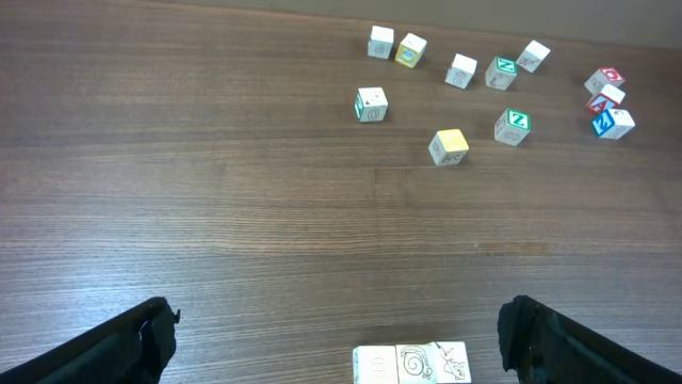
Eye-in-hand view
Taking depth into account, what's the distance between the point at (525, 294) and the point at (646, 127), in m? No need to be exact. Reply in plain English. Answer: Roughly 0.37 meters.
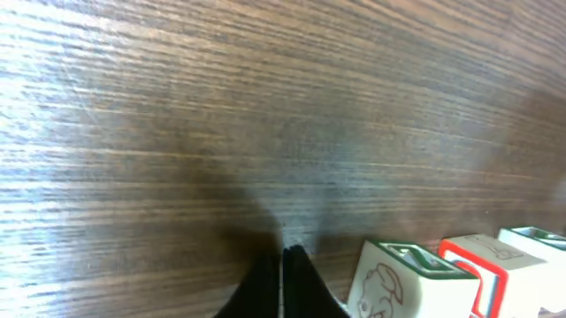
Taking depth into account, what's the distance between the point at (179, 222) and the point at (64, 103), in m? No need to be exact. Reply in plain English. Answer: Roughly 0.04 meters.
